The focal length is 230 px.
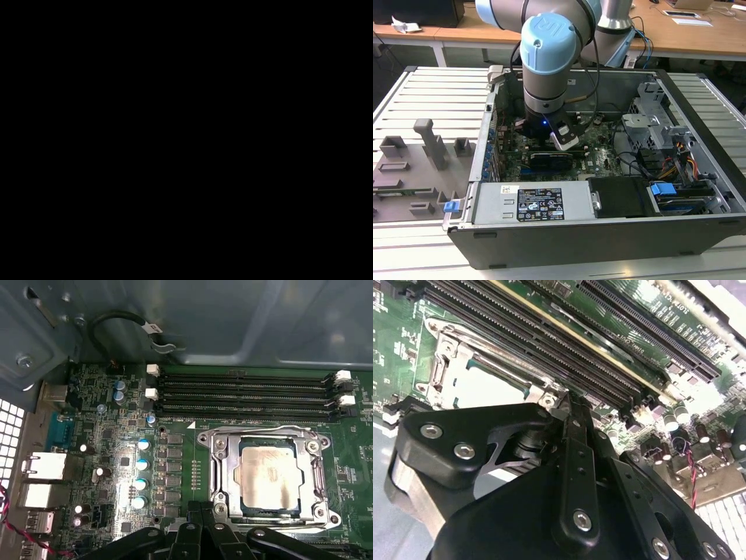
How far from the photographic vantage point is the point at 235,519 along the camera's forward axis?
16.1 centimetres

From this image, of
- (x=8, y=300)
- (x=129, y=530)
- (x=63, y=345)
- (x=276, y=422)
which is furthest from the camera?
(x=276, y=422)

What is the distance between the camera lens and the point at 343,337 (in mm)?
157

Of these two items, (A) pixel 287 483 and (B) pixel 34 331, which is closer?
(B) pixel 34 331

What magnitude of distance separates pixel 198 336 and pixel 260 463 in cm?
10.2

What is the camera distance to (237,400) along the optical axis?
0.606 feet

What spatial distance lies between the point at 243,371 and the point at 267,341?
3.3 cm

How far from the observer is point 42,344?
12.6 centimetres

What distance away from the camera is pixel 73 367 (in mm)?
195

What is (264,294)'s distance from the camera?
0.126 metres

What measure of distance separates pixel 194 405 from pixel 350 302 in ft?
0.377

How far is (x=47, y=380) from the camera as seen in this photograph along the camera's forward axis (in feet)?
0.541

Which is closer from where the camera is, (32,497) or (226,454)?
(32,497)

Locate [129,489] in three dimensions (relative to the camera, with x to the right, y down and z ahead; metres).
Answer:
(-0.041, 0.049, 0.169)

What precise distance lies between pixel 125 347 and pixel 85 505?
0.118m

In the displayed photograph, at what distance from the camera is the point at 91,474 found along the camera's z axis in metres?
0.172

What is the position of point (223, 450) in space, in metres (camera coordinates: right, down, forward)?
(0.029, 0.021, 0.173)

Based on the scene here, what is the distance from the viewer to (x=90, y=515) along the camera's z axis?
15.9 cm

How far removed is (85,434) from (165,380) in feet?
0.249

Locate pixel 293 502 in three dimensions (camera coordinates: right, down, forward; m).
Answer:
(0.076, 0.055, 0.160)

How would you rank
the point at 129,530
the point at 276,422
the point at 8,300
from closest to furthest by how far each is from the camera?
the point at 8,300
the point at 129,530
the point at 276,422

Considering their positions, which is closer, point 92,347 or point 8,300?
point 8,300

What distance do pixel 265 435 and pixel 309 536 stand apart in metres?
0.076
